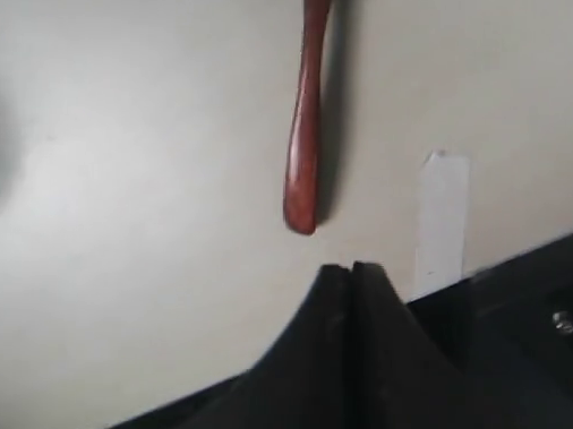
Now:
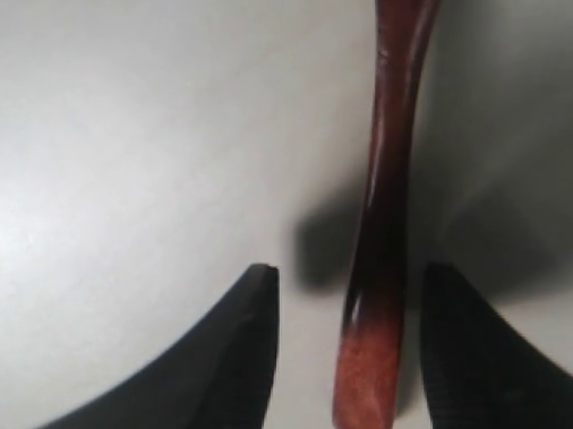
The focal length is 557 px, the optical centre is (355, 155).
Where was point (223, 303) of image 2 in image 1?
on the gripper
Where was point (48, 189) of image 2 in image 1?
[132, 72]
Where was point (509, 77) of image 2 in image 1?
[381, 27]
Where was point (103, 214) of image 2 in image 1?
[161, 89]
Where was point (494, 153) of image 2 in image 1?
[374, 69]
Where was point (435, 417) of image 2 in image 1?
on the gripper
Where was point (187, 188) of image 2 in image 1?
[209, 77]
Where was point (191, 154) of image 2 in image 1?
[213, 58]
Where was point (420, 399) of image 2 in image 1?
[333, 215]
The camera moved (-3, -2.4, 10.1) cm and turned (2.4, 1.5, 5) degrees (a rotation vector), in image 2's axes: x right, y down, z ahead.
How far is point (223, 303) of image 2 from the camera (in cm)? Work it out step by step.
Same point in image 1: it moves with the camera, so can't triangulate
Estimated depth ≈ 9.6 cm
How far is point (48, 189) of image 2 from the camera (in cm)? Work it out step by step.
Same point in image 1: (132, 72)
Lens distortion: small
With the camera's turn undone = (132, 72) rotated by (-2.4, -1.5, -5) degrees = (111, 115)
Parallax in y = 115 - 189 = -74 px
Pixels from centre = 115 - 155 = -40 px
Depth = (focal length · move down - pixels from centre · move ahead) / parallax = (557 · (-2.4) - (-40) · 10.1) / (-74) = (-1336.8 - (-404)) / (-74) = -932.8 / (-74) = 12.6 cm
